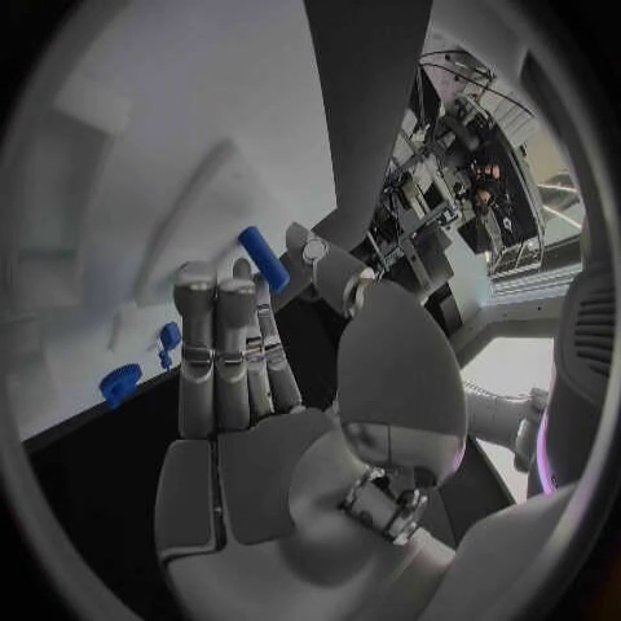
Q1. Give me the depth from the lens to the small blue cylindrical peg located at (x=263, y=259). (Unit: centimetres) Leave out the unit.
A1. 11.9

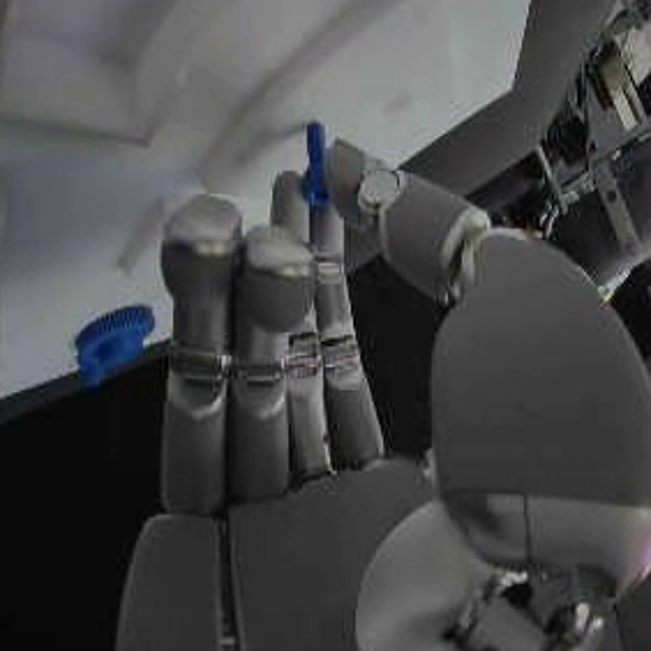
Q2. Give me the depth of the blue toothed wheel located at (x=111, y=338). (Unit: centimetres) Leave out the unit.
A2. 19.6

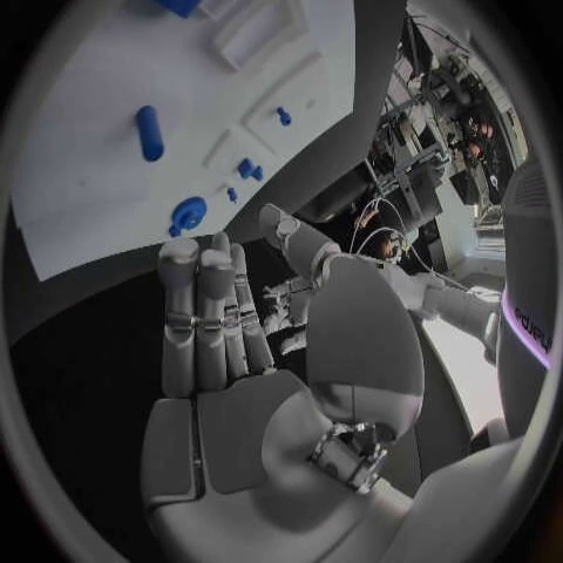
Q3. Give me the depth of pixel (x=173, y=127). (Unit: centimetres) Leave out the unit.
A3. 10.0

